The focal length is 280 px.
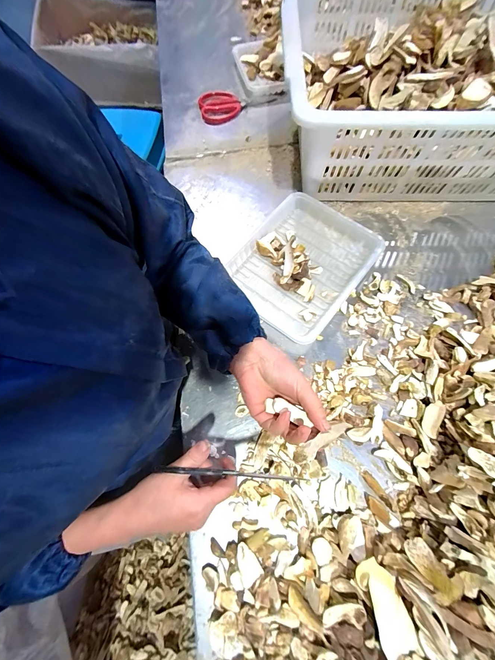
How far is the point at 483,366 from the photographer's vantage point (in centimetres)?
40.7

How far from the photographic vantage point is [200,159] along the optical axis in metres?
0.646

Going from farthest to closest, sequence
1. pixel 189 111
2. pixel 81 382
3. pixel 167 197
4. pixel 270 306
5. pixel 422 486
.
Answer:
1. pixel 189 111
2. pixel 270 306
3. pixel 422 486
4. pixel 167 197
5. pixel 81 382

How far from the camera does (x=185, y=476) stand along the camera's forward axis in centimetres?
30.1

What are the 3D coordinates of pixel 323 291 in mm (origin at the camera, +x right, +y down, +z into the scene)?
(133, -67, 498)

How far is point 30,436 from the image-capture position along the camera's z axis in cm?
18.3

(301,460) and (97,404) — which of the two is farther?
(301,460)

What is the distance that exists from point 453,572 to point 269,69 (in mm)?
1055

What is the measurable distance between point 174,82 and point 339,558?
112.3cm

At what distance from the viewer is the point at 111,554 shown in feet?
2.513

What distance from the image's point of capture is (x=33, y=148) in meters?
0.165

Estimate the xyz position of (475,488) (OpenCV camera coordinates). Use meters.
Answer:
(0.280, 0.195, 0.342)

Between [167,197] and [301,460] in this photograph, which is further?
[167,197]

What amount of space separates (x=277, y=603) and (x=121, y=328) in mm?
359

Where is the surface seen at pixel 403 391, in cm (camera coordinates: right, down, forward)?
(24.2, 9.6, 43.4)

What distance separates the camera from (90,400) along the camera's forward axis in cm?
20.8

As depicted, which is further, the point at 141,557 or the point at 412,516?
the point at 141,557

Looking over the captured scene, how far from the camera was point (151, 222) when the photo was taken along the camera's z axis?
29.7 cm

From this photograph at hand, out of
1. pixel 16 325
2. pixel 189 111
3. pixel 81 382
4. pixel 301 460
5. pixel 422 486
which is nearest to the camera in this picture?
pixel 16 325

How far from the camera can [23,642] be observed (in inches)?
15.35

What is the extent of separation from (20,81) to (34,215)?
7.4 cm

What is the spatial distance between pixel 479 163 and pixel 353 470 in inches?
21.58

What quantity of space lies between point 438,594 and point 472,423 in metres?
0.199
